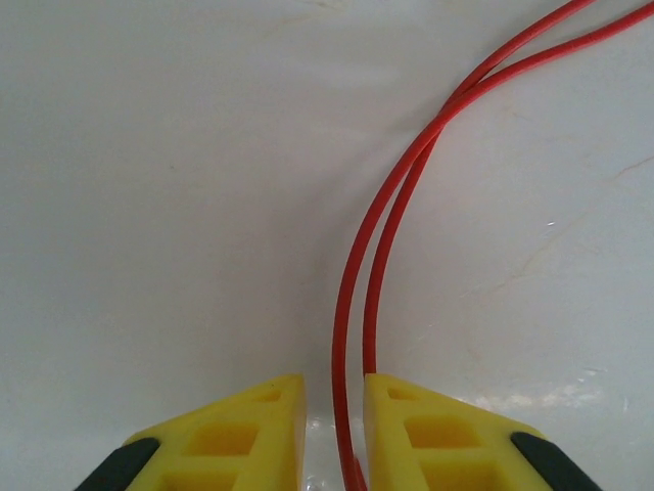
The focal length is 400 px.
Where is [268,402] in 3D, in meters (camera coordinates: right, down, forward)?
(-0.011, 0.030, 0.077)

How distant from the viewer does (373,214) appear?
4.24 inches

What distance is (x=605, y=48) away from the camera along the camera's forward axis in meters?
0.109

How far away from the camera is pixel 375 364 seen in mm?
111

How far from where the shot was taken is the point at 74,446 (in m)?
0.112

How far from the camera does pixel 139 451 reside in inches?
2.39

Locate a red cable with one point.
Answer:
(413, 176)

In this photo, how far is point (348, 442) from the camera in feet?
0.357

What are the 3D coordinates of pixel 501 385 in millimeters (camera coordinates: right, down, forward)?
(50, 40, 115)

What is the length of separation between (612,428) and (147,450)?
0.416 ft

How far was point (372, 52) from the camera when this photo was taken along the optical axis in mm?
107

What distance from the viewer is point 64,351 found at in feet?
0.360

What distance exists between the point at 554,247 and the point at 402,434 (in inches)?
3.00

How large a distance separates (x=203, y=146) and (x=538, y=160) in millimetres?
91

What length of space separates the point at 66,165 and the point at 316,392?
91 mm
